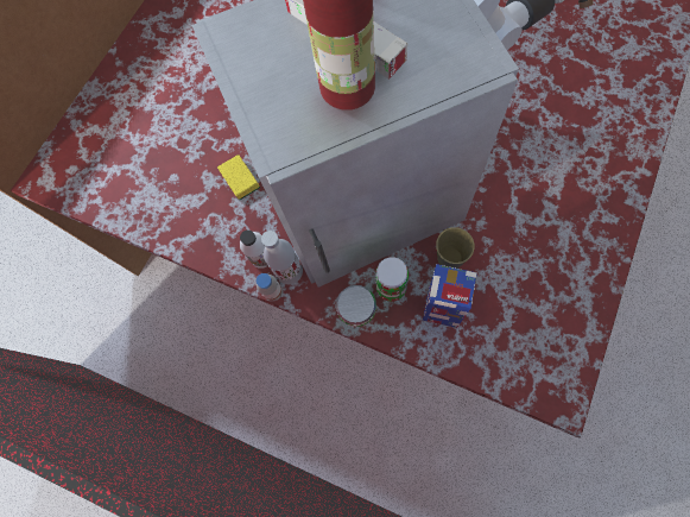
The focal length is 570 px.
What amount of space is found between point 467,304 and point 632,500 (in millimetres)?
1224

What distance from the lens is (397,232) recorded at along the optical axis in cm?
115.0

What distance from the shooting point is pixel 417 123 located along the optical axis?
74.8cm

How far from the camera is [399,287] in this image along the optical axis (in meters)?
1.14

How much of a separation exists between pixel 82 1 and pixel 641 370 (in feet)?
6.43

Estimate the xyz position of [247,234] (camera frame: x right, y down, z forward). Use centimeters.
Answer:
(-19.4, -4.9, 116.5)

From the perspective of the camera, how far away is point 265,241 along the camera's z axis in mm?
1062

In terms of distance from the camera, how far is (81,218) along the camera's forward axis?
4.444 feet

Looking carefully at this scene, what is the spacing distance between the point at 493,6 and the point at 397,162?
39.0cm

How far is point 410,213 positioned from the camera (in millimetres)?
1077

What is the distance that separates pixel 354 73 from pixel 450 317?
60.8 centimetres

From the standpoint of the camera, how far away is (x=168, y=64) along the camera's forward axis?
4.794ft

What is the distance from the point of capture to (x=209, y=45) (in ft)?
2.63

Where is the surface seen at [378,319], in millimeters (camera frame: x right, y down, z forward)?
(73, 130, 1241)
